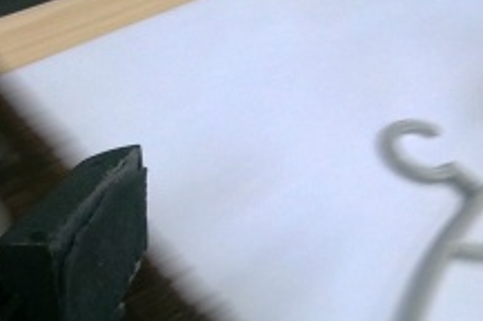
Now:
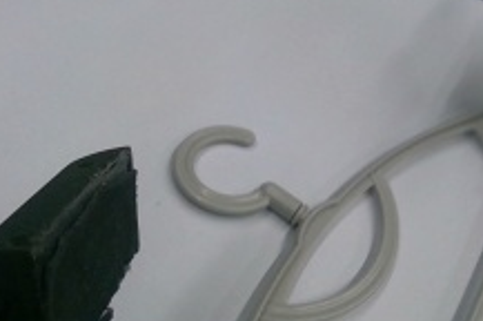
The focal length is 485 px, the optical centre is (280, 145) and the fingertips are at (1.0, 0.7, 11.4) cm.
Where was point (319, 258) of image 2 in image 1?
out of view
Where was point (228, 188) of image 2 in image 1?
[423, 162]
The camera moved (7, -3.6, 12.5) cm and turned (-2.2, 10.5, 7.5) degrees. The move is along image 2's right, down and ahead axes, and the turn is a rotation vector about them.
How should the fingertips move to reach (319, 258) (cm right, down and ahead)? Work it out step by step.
Same point in image 1: out of view, so can't triangulate
Depth by eye ≈ 26.0 cm
Right of the camera = (x − centre x) × depth / focal length = (319 − 280) × 26.0 / 485 = 2.1 cm
Down from the camera = (y − centre y) × depth / focal length = (258 − 145) × 26.0 / 485 = 6.1 cm
From the fingertips = (right, down, depth) − fingertips = (2.1, 6.1, 26.0) − (1.0, 0.7, 11.4) = (1.1, 5.4, 14.6) cm
Between the fingers? no
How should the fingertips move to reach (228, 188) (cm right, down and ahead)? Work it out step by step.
Same point in image 1: (423, 162)
Lens distortion: small
Corrected for the turn = (423, 162) rotated by (2.2, -10.5, -7.5) degrees = (330, 131)
Disparity in x = 330 − 228 = 102 px
Pixels from centre = 330 − 280 = 50 px
Depth = (focal length × move right − pixels from centre × move ahead) / disparity = (485 × 7 − 50 × 12.5) / 102 = (3395 − 625) / 102 = 2770 / 102 = 27.2 cm
Right of the camera = (x − centre x) × depth / focal length = (228 − 280) × 27.2 / 485 = -2.9 cm
Down from the camera = (y − centre y) × depth / focal length = (188 − 145) × 27.2 / 485 = 2.4 cm
From the fingertips = (right, down, depth) − fingertips = (-2.9, 2.4, 27.2) − (1.0, 0.7, 11.4) = (-3.9, 1.7, 15.8) cm
Between the fingers? no
